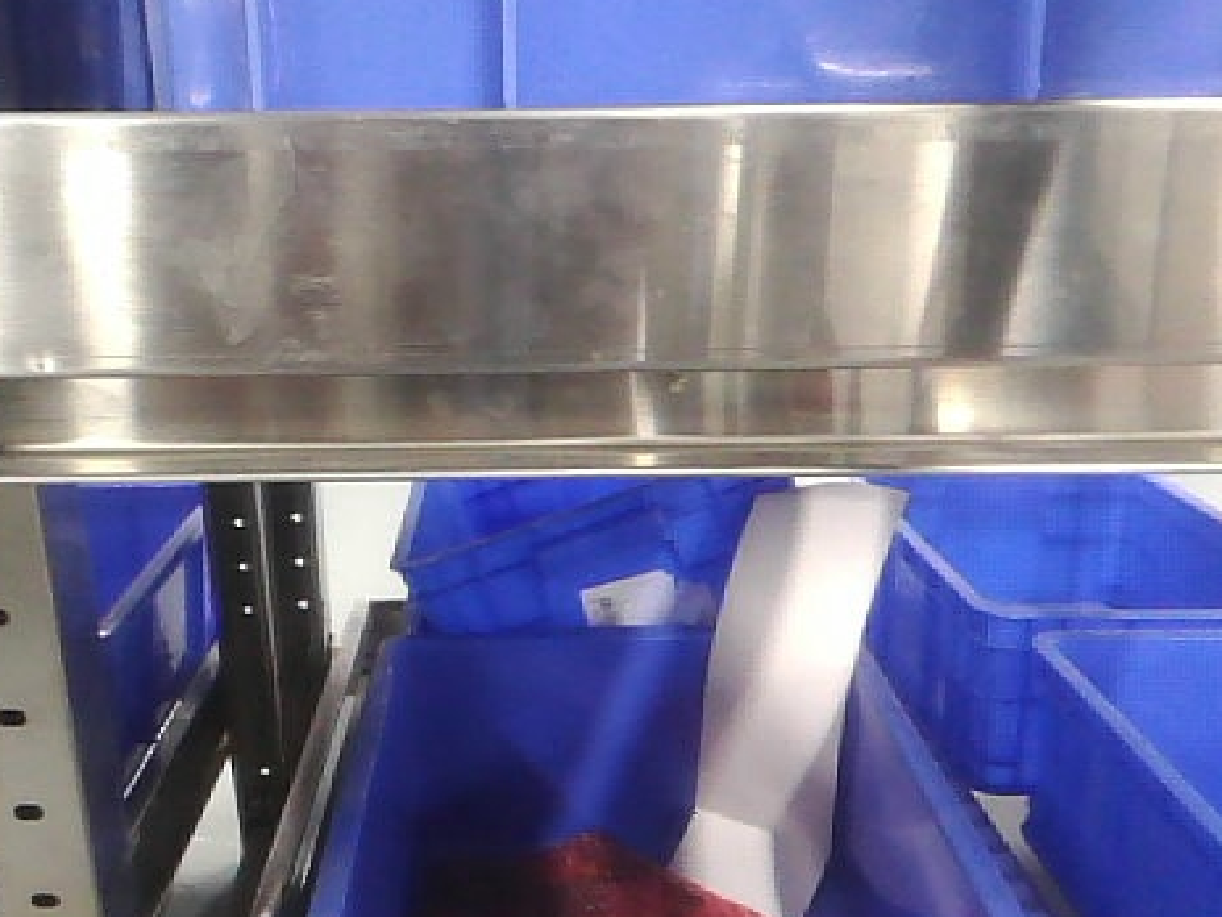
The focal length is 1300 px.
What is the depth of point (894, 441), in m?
0.39
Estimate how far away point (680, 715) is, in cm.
96.8
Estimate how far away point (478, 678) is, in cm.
97.1
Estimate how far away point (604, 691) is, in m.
0.97
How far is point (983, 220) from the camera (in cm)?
34.4
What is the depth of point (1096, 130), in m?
0.34
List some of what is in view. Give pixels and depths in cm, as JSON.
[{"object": "steel perforated upright post", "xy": [11, 681], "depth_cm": 55.1}, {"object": "blue bin", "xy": [1191, 802], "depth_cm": 75.5}]
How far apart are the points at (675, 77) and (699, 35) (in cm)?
1.2
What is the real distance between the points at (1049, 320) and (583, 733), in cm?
67.1
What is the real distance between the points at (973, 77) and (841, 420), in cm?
10.1
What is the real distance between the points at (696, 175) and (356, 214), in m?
0.09
